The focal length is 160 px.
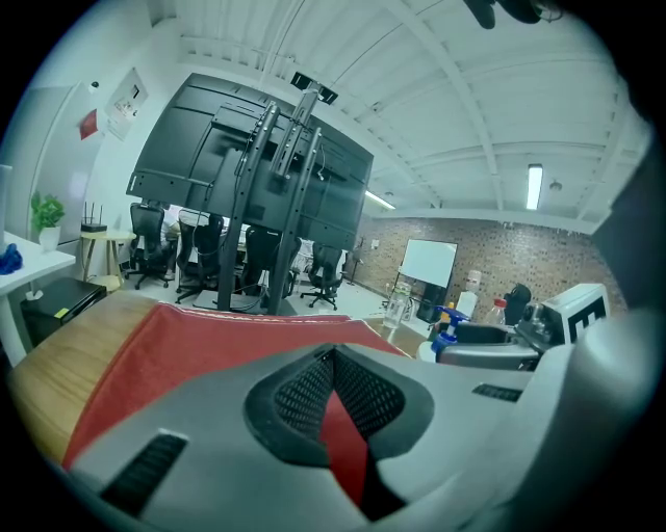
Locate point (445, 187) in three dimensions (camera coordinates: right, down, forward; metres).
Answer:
(2.670, -1.805, 3.101)

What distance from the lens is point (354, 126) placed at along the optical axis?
202.5 centimetres

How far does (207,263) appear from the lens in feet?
4.94

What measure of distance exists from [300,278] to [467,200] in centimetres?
461.3

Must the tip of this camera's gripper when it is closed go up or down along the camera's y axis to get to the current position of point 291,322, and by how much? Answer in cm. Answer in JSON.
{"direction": "down", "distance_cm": 12.2}

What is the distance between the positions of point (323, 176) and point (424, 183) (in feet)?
11.70

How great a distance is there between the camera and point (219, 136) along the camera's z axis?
501mm

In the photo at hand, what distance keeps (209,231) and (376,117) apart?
8.916ft

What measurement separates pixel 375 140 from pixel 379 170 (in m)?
1.14

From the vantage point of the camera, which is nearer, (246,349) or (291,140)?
(246,349)

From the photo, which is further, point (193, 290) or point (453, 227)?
point (453, 227)

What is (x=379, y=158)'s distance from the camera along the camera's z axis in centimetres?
285.4

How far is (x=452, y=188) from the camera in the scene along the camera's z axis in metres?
3.02

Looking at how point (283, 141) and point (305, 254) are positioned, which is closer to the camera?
point (283, 141)

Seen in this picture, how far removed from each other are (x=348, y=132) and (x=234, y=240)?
2.74m

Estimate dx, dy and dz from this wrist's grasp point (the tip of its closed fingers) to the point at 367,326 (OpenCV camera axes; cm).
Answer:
(11.7, 18.0, 43.7)

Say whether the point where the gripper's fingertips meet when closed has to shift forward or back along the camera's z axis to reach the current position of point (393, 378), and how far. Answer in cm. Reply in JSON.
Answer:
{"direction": "back", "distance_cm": 5.4}

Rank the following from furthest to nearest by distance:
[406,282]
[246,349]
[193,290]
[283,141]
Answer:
[406,282] > [193,290] > [283,141] > [246,349]

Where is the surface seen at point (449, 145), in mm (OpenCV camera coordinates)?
(1862, -1898, 1868)

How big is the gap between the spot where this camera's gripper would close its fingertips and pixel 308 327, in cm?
36.6

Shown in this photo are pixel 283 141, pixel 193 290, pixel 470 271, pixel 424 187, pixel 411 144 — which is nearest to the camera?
pixel 283 141

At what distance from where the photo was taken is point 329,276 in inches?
102.04

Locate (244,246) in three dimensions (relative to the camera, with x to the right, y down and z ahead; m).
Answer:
(-1.277, -0.233, 2.079)

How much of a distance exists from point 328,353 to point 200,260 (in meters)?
1.95

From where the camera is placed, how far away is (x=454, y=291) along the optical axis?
3.23m

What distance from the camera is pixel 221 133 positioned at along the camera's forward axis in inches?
19.73

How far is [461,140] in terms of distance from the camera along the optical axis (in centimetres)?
163.7
